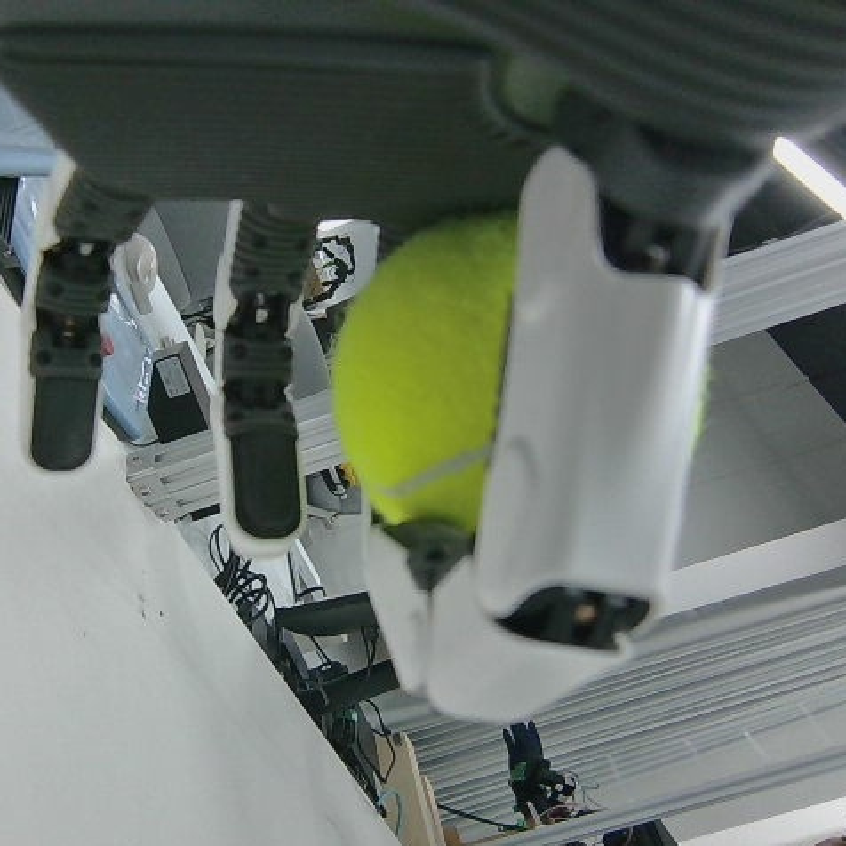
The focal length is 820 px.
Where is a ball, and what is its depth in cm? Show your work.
Pixel: (446, 384)
Opposite edges: (398, 522), (435, 226)
Apparent span = √((435 - 398)² + (522 - 226)²) = 298 px
Real span ≈ 3.9 cm
Distance from the camera = focal length · real span / apparent span = 820 · 3.9 / 298 = 10.7 cm
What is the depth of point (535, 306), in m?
0.077
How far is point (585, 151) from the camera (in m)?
0.072
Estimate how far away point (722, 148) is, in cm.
6.6
